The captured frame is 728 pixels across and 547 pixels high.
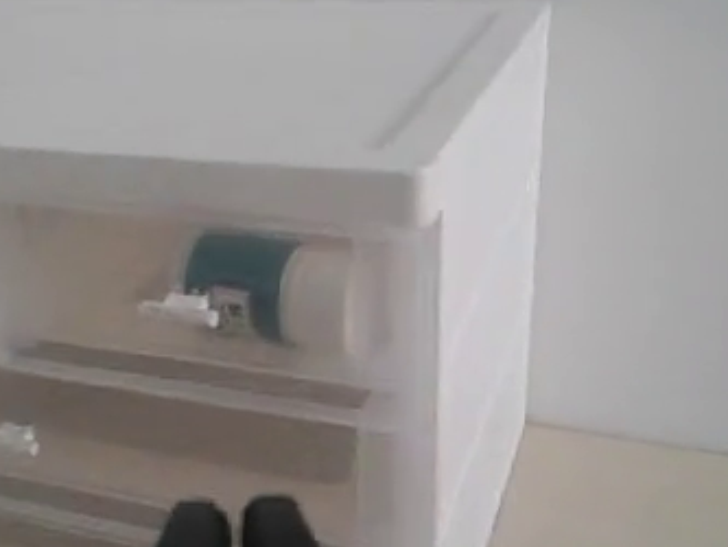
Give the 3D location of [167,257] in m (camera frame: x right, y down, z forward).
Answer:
(-0.072, -0.006, 0.392)

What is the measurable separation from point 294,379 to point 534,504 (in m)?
0.234

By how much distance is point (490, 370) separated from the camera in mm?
495

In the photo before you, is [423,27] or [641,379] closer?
[423,27]

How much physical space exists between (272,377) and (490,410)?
0.147m

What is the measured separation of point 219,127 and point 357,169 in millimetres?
69

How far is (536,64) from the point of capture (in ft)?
1.690

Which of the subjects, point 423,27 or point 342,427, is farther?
point 423,27

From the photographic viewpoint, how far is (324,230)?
0.354 metres

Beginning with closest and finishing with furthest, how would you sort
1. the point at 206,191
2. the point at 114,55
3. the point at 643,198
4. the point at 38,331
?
the point at 206,191
the point at 38,331
the point at 114,55
the point at 643,198

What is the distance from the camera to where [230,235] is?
38.0cm

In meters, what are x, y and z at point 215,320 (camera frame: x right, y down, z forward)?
(-0.053, 0.017, 0.379)

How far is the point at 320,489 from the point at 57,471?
11.7 centimetres

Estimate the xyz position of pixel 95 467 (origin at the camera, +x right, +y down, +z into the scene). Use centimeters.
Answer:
(-11.2, 8.1, 44.0)

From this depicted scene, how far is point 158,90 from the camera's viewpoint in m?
0.431

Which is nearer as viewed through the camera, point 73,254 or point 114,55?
point 73,254

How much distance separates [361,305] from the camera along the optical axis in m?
0.366

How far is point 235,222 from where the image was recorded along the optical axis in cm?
36.1

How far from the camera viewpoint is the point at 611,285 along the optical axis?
1.955ft

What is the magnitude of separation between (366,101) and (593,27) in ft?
0.594

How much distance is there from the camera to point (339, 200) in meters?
0.345

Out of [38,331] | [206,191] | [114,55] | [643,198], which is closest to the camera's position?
[206,191]

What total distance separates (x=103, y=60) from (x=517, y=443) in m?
0.311
